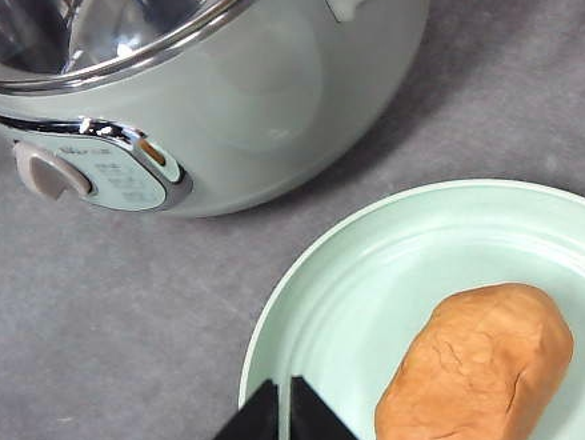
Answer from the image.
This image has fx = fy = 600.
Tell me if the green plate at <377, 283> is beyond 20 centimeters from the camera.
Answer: Yes.
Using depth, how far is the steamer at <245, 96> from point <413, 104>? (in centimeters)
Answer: 12.6 centimeters.
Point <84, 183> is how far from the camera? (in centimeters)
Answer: 29.0 centimeters.
